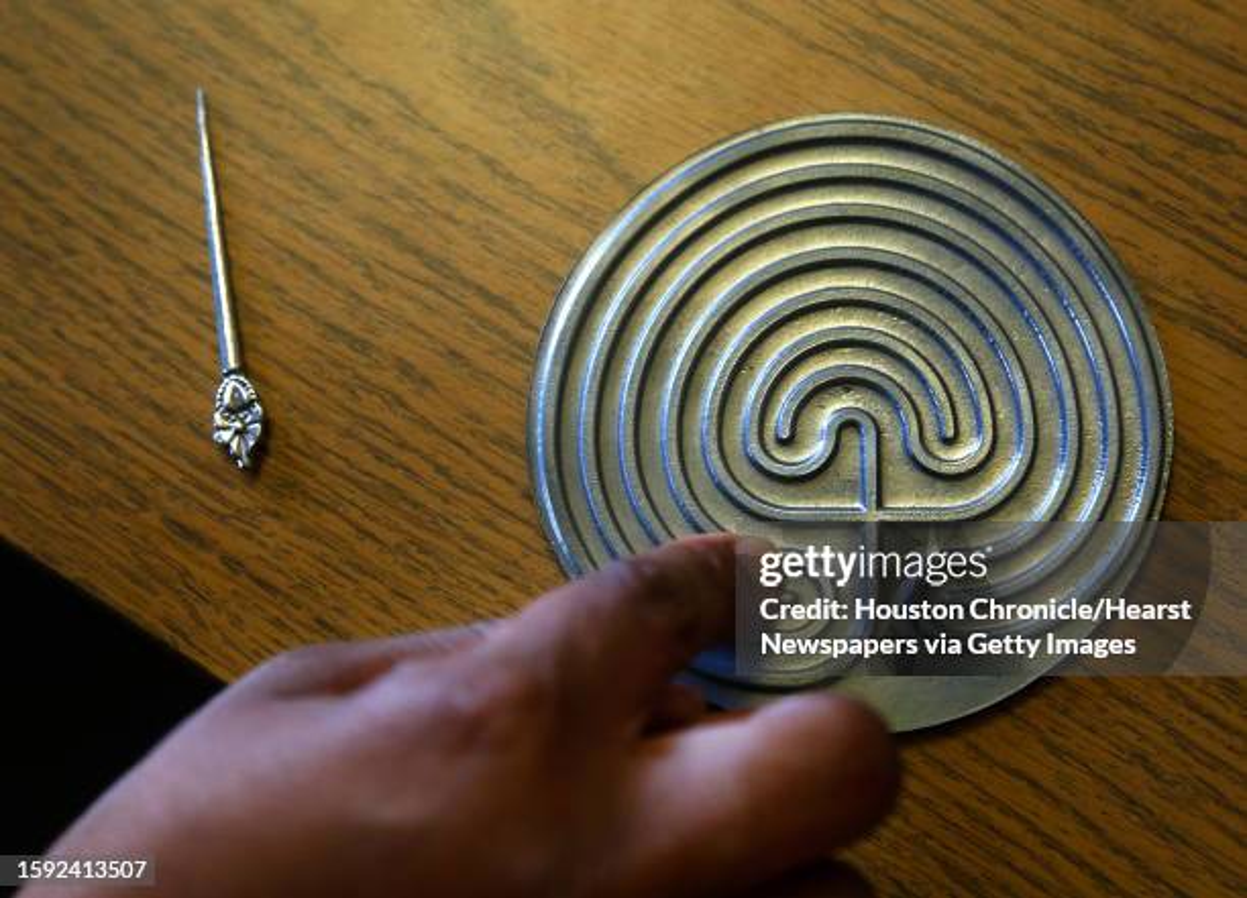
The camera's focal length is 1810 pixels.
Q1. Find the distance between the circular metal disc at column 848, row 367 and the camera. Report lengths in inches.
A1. About 12.7 inches.

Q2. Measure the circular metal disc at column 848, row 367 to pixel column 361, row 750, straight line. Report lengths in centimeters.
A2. 12.7 centimeters

